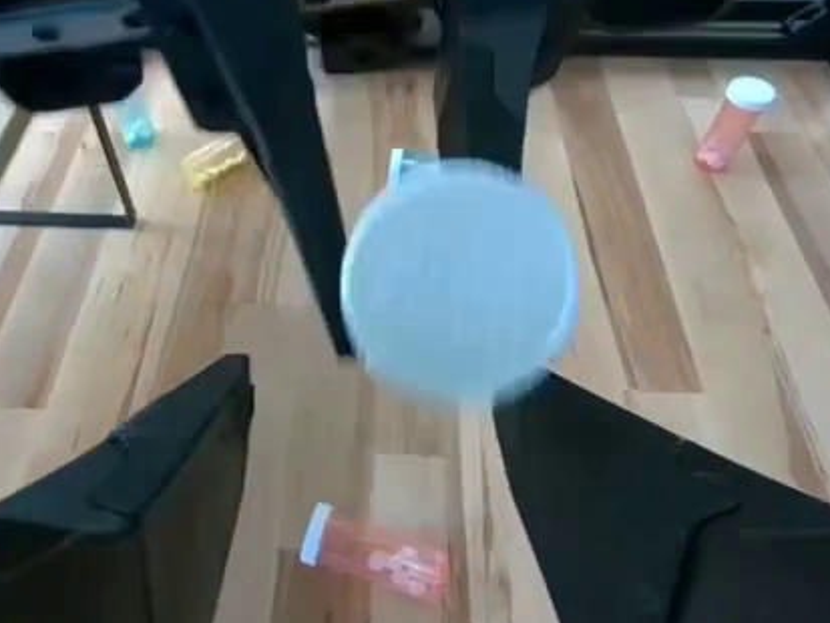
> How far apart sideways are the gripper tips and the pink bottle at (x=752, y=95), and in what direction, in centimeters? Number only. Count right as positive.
+25
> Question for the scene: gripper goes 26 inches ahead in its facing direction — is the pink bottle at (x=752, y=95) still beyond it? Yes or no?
no
